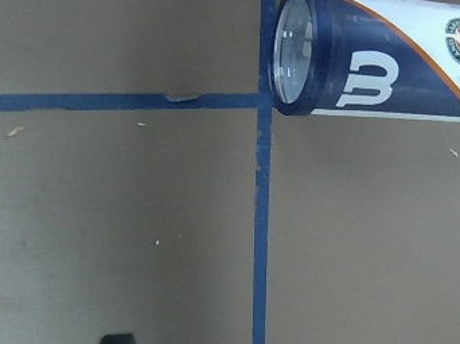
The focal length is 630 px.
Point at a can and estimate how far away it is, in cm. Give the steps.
Location: (354, 54)
Edges: (435, 118), (441, 2)
Apparent span = sqrt((441 - 435)^2 + (118 - 2)^2) = 116 px
Actual span: about 6.8 cm
Distance from the camera = focal length * actual span / apparent span = 630 * 6.8 / 116 = 36.9 cm
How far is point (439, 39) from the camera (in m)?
0.358
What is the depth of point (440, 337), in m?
0.507
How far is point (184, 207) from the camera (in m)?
0.411
